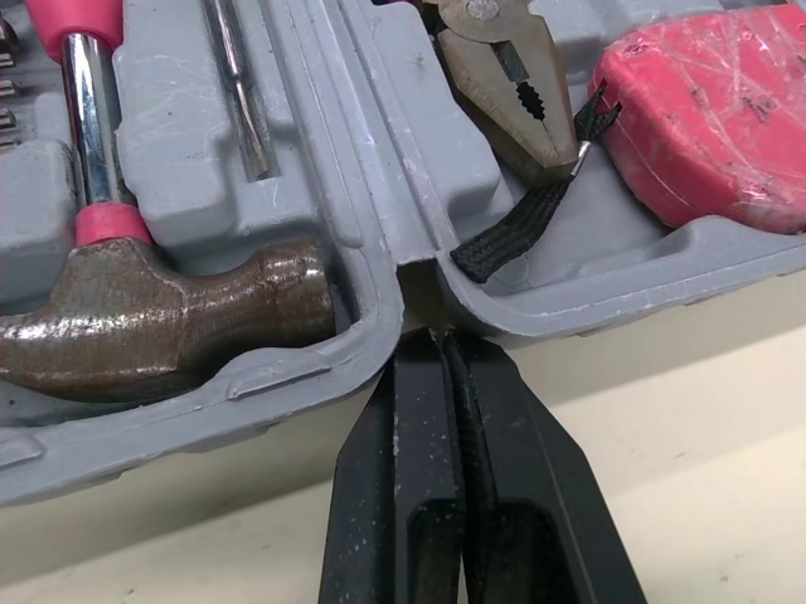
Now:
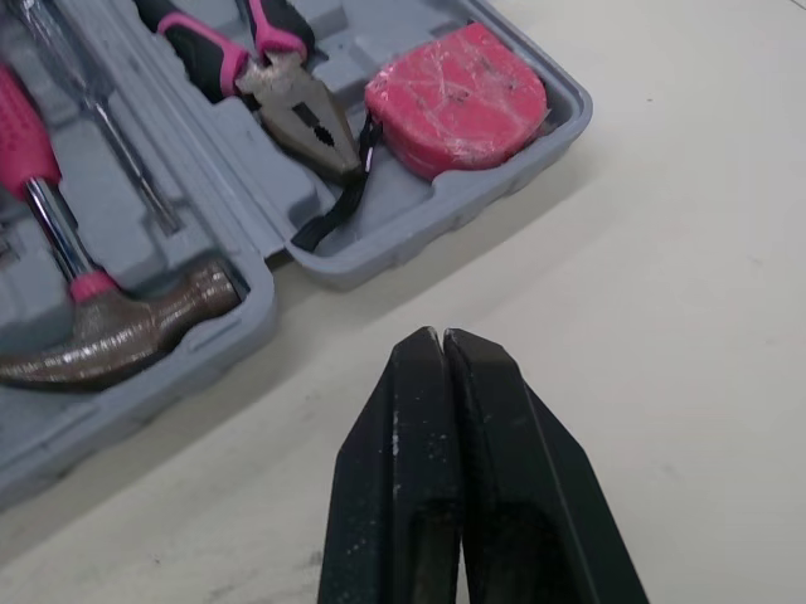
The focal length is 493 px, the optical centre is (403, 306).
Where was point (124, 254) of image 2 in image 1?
[174, 188]
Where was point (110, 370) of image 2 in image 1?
[88, 383]
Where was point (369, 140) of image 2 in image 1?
[590, 129]
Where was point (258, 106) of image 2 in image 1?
[442, 26]
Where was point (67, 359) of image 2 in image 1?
[23, 340]
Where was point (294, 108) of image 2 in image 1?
[493, 46]
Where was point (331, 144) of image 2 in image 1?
[540, 116]
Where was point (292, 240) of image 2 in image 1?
[453, 253]
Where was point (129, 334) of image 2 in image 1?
[138, 327]
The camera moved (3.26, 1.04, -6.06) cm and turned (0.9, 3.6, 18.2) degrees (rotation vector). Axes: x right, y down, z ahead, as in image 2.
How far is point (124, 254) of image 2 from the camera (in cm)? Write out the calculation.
In image 1: (174, 188)
Lens distortion: small
Without the rotation = (174, 188) rotated by (-0.9, -3.6, -18.2) degrees = (111, 277)
Shift in y = 277 − 254 = 23 px
Pixels from centre = 277 − 306 = -29 px
Depth = (focal length × move down − pixels from centre × move ahead) ÷ shift = (493 × 1.04 − (-29) × (-6.06)) ÷ 23 = (512.72 − 175.74) ÷ 23 = 336.98 ÷ 23 = 14.7 cm
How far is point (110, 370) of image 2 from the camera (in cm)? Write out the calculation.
In image 1: (88, 383)
Lens distortion: small
Without the rotation = (88, 383) rotated by (-0.9, -3.6, -18.2) degrees = (85, 498)
Shift in y = 498 − 370 = 128 px
Pixels from centre = 498 − 306 = 192 px
Depth = (focal length × move down − pixels from centre × move ahead) ÷ shift = (493 × 1.04 − 192 × (-6.06)) ÷ 128 = (512.72 − (-1163.52)) ÷ 128 = 1676.24 ÷ 128 = 13.1 cm
